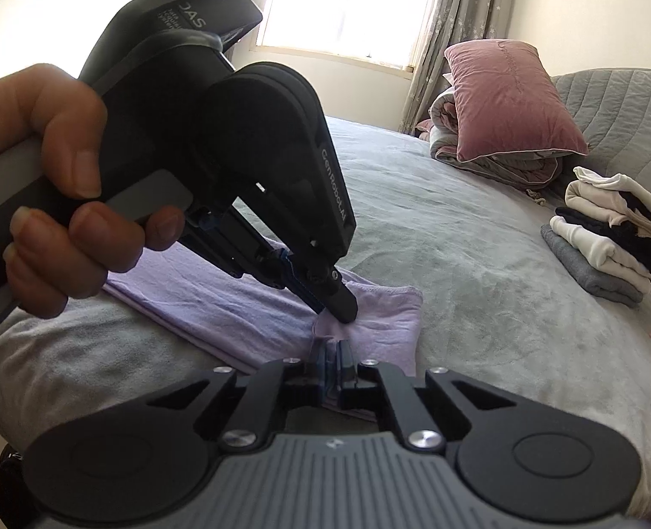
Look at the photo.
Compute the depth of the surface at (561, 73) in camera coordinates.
43.5 inches
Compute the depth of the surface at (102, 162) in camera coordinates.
3.2 inches
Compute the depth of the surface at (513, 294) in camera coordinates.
10.7 inches
